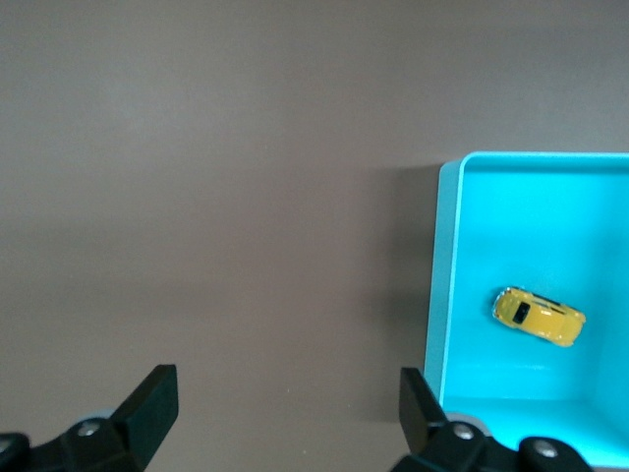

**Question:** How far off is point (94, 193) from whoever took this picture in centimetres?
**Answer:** 45.8 cm.

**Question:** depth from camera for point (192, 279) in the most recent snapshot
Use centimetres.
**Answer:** 47.5 cm.

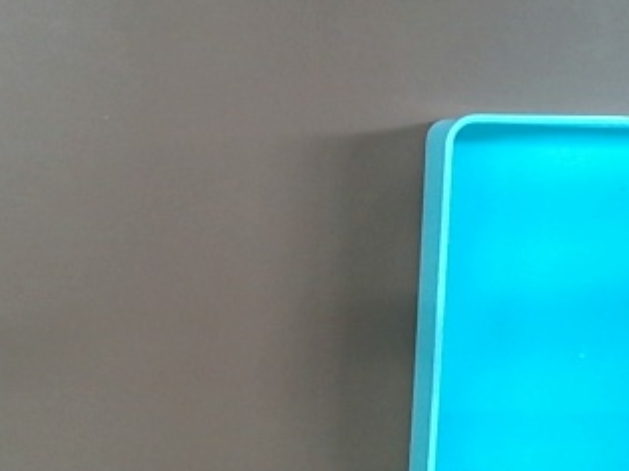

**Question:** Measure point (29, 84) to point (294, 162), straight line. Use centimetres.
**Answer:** Best guess: 17.2 cm.

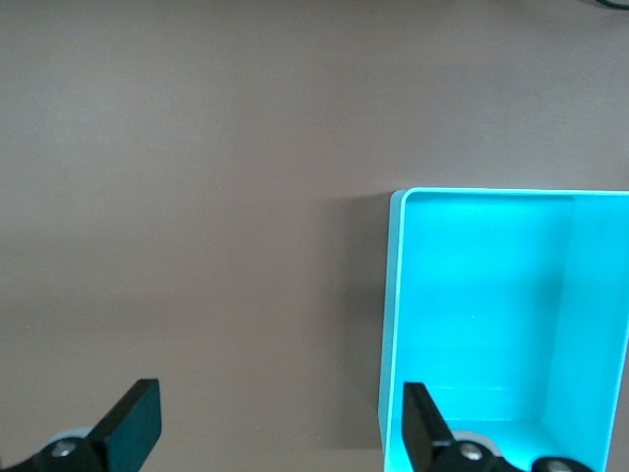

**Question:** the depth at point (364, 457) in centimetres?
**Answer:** It's roughly 54.5 cm from the lens.

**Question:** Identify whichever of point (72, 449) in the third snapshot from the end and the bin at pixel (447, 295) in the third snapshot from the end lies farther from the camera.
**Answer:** The farther one is the bin at pixel (447, 295) in the third snapshot from the end.

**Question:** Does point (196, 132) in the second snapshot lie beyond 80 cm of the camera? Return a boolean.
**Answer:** false

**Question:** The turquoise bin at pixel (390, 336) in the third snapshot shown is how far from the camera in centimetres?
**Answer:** Its depth is about 45.4 cm.

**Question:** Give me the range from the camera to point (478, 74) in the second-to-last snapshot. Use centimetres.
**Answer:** Depth: 48.1 cm.

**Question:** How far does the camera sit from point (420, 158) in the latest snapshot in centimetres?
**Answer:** About 48.0 cm.

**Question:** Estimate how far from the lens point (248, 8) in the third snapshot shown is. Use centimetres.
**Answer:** Maybe 44.9 cm.

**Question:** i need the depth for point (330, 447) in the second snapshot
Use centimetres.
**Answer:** Its depth is about 52.9 cm.

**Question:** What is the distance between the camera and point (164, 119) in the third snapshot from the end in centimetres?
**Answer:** I'd estimate 43.9 cm.

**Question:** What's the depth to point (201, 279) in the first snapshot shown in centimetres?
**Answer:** It's 47.4 cm away.

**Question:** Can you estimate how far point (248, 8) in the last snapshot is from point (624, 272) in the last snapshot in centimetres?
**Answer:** 47.9 cm

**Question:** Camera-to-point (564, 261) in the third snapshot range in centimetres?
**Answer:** The camera is 50.2 cm from point (564, 261) in the third snapshot.

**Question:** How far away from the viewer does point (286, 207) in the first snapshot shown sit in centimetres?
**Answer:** 45.3 cm, roughly.

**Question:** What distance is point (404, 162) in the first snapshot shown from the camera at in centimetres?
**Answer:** It's about 43.8 cm away.

